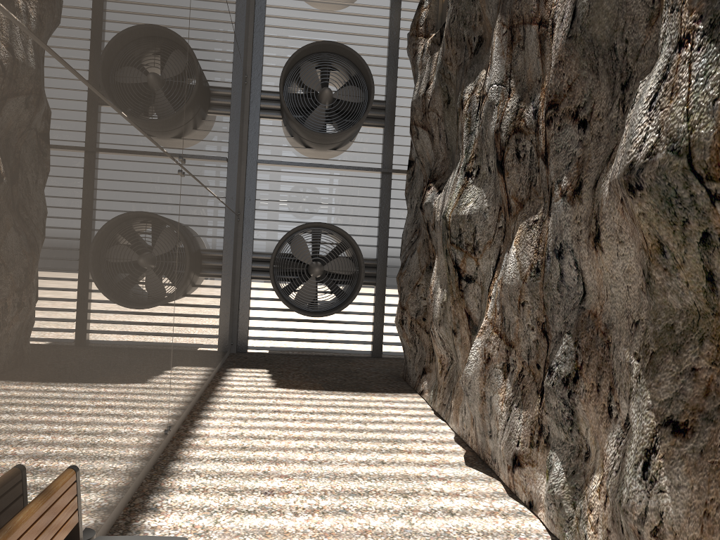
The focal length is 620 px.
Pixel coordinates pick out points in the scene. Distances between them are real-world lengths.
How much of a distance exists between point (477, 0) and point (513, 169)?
2625 millimetres

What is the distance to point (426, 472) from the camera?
535cm

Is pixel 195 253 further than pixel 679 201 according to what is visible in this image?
Yes

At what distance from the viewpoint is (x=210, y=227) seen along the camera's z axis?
7664 mm

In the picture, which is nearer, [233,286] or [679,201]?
[679,201]

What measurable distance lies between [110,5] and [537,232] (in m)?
3.29

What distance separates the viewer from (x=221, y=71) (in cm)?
794

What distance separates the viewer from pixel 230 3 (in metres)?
8.44

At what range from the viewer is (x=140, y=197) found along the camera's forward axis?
162 inches

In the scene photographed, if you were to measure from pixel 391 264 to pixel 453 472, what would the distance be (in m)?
6.99

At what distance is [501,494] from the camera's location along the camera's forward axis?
193 inches

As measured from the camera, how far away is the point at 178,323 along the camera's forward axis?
5809 mm

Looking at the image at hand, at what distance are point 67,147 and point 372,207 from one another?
9.28 meters

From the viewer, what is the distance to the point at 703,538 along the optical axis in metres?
2.66

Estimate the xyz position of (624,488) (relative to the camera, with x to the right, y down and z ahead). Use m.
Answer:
(1.35, 1.12, 3.19)

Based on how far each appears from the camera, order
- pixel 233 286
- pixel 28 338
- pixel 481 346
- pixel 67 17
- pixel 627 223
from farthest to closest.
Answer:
pixel 233 286 > pixel 481 346 > pixel 627 223 > pixel 67 17 > pixel 28 338

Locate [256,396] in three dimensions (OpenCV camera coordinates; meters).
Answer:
(-1.33, 1.62, 7.98)

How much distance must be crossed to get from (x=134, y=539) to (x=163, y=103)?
310cm

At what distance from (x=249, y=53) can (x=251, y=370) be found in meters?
5.87

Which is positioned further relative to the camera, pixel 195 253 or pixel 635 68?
pixel 195 253

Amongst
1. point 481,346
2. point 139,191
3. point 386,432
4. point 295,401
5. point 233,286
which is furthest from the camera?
point 233,286

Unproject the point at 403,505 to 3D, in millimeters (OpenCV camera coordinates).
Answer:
(317, 1724, 4570)

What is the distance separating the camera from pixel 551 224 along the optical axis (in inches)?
176
